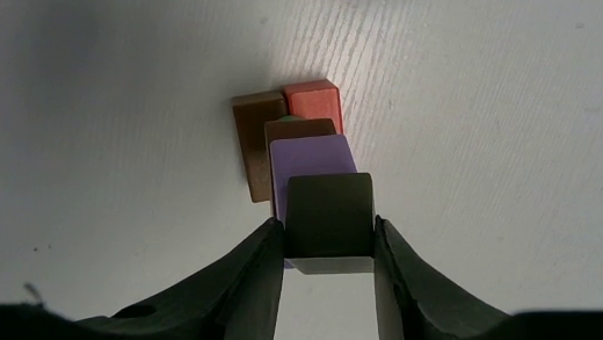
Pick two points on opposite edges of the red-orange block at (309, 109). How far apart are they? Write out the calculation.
Real size ≈ 2.9 cm
Endpoints: (290, 112), (340, 105)
Apparent size = √((340 - 290)² + (112 - 105)²) = 50 px
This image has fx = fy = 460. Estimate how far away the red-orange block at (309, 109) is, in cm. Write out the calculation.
Depth = focal length × real size / apparent size = 460 × 2.9 / 50 = 26.7 cm
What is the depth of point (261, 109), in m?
0.256
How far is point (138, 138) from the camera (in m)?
0.273
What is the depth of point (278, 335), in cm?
34.6
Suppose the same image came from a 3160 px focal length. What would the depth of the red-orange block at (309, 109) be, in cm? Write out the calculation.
Depth = focal length × real size / apparent size = 3160 × 2.9 / 50 = 183.3 cm
